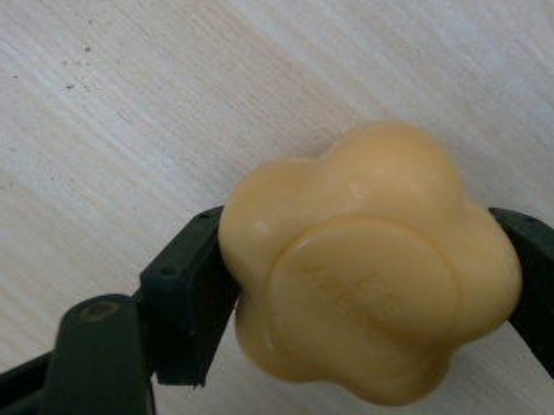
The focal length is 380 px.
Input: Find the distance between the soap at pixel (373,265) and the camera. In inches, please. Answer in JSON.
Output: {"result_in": 2.5}
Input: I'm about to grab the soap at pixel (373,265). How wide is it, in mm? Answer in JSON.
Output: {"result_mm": 52}
